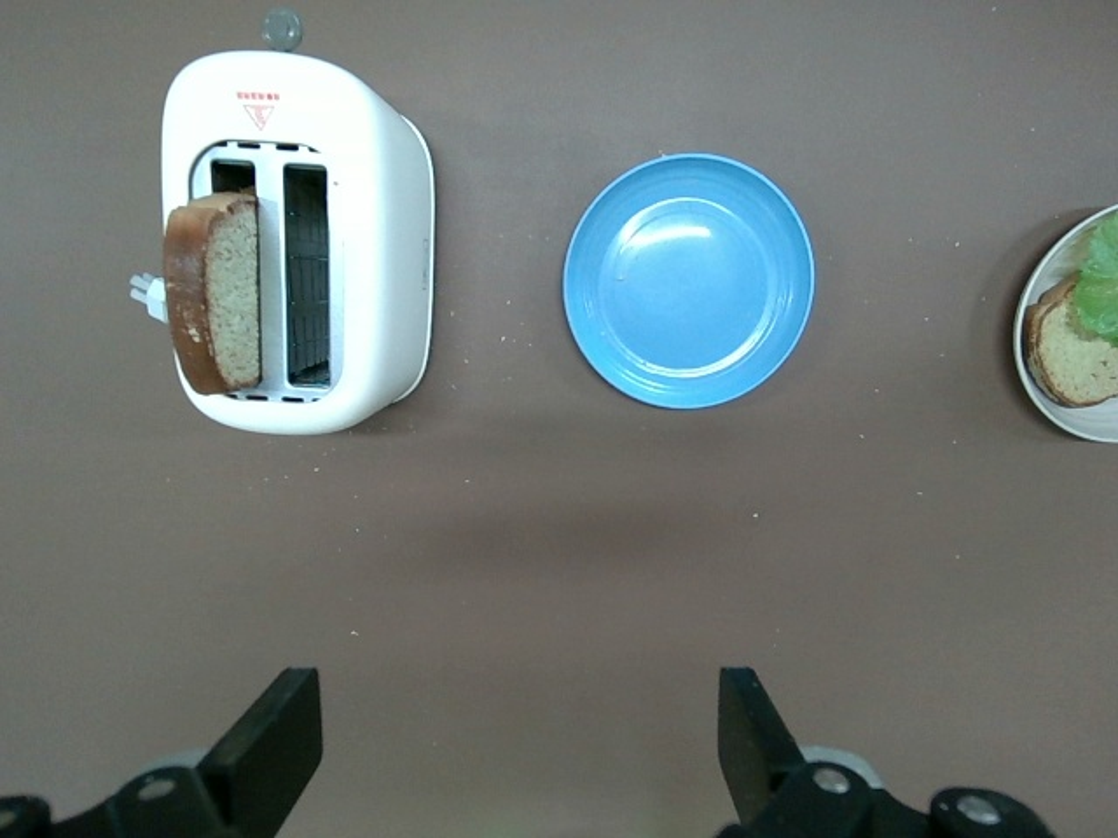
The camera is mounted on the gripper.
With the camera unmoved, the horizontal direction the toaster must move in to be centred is right.
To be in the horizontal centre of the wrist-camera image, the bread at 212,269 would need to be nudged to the right.
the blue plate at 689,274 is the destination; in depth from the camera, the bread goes farther
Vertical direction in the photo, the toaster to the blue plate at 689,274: down.
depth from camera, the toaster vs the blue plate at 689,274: closer
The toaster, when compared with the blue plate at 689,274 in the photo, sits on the left.
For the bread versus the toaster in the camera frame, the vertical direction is down.
